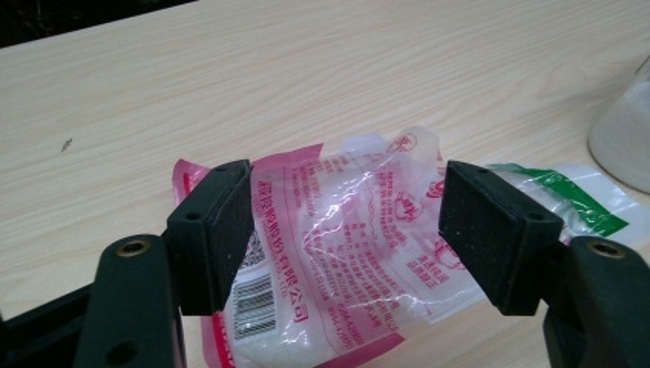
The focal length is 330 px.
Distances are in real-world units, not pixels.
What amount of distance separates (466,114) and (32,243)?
342 millimetres

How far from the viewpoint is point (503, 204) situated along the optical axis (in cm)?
7.7

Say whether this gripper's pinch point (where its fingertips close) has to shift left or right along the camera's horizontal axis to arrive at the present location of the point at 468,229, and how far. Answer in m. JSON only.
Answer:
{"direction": "right", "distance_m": 0.030}

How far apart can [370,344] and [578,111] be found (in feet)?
0.891

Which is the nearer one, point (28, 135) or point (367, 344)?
point (367, 344)

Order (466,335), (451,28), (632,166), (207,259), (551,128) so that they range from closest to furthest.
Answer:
(207,259), (466,335), (632,166), (551,128), (451,28)

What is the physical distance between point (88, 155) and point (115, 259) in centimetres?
26.4

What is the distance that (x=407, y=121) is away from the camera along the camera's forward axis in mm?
281

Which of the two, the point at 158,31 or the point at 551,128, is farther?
the point at 158,31

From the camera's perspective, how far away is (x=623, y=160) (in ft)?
0.736

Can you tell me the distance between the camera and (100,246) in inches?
8.82

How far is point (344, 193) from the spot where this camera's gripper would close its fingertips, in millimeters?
58

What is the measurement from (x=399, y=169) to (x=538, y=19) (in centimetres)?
32.2

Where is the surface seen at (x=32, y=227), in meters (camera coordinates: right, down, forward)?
(-0.209, 0.031, 0.236)

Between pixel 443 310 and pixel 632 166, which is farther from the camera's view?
pixel 632 166

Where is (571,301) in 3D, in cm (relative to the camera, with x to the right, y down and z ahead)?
(4.8, 2.3, 6.4)

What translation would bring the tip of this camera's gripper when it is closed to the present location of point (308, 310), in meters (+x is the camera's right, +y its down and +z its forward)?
(-0.017, 0.047, 0.029)

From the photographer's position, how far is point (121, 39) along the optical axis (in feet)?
1.281

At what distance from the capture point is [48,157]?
0.278 m

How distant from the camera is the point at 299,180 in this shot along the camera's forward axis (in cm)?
18.5

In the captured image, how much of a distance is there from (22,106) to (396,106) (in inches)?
14.14

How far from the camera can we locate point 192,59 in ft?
1.167

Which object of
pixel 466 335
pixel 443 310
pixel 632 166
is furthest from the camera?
pixel 632 166

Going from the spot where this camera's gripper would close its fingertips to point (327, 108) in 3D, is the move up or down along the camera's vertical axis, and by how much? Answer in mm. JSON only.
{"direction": "up", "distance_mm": 75}

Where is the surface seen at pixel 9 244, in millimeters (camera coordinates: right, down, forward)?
(-217, 42, 228)

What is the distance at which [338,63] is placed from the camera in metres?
0.336

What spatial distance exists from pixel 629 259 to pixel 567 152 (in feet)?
0.758
